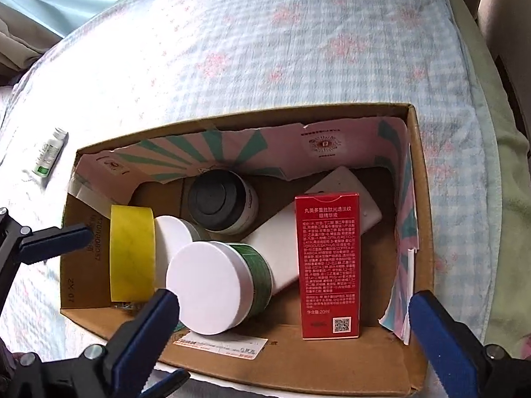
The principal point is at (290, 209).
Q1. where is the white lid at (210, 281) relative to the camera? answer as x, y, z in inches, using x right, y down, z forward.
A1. (-2.2, 1.8, 7.1)

